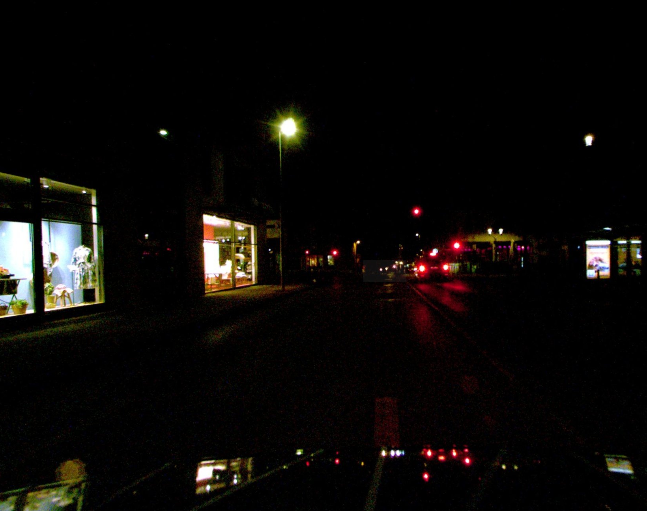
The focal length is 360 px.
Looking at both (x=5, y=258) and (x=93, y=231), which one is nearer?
(x=5, y=258)

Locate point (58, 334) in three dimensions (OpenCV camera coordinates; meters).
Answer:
(-5.59, 1.76, 8.96)

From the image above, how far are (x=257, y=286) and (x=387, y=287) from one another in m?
7.73

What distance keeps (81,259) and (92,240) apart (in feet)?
5.37

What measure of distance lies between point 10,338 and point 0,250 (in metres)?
2.40

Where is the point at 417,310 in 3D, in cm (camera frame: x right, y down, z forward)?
(316, 179, 1124)

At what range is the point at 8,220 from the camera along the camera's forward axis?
9155mm

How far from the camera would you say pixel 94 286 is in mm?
11458

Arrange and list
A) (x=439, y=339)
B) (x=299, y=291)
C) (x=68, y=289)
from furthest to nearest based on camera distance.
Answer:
(x=299, y=291) → (x=68, y=289) → (x=439, y=339)

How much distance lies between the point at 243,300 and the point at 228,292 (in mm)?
3617

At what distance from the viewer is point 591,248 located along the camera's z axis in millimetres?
15560

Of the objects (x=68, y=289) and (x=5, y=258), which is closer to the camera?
(x=5, y=258)

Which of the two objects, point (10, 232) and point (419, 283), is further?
point (419, 283)

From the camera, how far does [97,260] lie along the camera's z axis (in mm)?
11460

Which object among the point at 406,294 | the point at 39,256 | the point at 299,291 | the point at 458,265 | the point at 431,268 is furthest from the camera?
the point at 458,265

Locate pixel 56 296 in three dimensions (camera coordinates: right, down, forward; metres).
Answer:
(-6.56, 1.07, 10.49)

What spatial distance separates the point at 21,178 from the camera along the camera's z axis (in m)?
9.46

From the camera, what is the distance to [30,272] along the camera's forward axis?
31.5ft

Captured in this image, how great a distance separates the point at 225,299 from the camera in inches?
606

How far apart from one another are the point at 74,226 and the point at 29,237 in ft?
3.11

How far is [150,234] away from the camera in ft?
51.7

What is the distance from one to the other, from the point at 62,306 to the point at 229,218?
917 cm

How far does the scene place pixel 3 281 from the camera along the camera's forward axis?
946 cm
